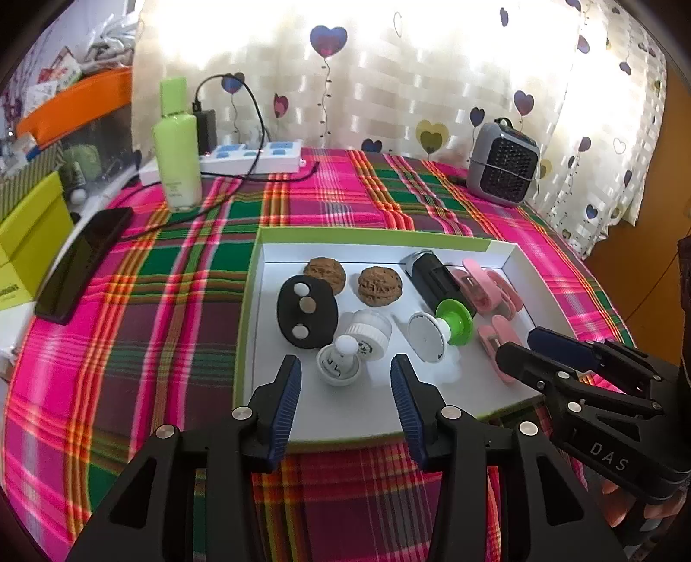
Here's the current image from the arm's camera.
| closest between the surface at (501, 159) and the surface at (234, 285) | the surface at (234, 285) |
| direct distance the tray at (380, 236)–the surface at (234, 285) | 118 mm |
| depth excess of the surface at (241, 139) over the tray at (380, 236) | 231 mm |
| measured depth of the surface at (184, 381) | 134 mm |
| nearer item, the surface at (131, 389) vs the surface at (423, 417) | the surface at (423, 417) |
